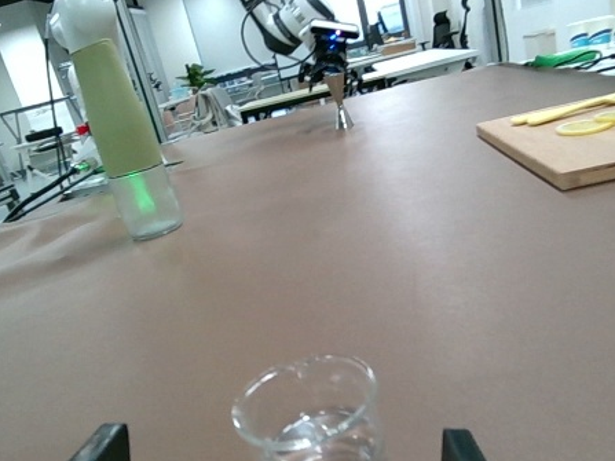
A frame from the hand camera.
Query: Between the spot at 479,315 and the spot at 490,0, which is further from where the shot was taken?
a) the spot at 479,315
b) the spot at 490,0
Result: b
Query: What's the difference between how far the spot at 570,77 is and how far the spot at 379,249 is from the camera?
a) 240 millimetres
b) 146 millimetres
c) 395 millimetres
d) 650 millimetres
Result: d
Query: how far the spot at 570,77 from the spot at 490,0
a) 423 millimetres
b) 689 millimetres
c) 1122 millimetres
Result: b
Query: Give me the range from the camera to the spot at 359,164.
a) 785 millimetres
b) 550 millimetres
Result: a
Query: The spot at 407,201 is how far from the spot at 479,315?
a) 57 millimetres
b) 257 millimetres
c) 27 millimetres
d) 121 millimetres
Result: b
